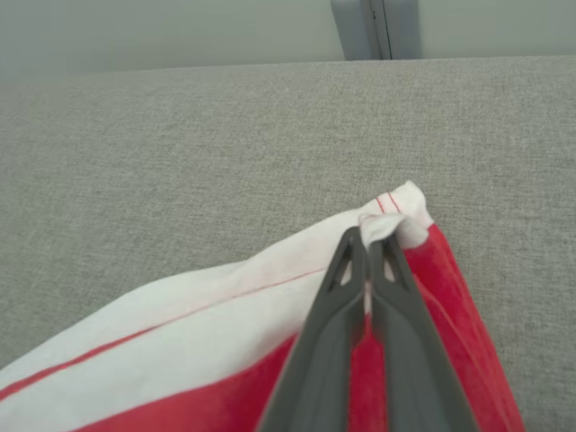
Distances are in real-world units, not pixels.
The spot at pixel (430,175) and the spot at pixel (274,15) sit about 44.0 cm from each other.
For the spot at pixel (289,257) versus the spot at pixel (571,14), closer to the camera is the spot at pixel (289,257).
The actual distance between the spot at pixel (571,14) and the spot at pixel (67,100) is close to 49.6 cm.
